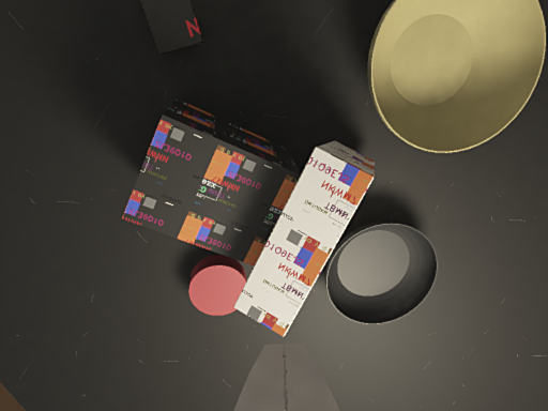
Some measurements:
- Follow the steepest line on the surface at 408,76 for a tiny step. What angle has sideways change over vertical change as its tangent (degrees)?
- About 90 degrees.
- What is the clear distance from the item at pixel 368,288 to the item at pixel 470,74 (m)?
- About 0.078 metres.
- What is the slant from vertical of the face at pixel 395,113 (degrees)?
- About 47 degrees.
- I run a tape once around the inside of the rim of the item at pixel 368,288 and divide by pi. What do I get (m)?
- About 0.115 metres.
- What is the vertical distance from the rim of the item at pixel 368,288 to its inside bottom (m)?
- About 0.025 metres.
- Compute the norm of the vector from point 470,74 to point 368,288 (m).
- About 0.236 metres.
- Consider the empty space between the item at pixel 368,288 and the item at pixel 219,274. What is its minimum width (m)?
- About 0.079 metres.
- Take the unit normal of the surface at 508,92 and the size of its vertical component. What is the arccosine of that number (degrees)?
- About 62 degrees.
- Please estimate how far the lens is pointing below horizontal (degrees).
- About 68 degrees.
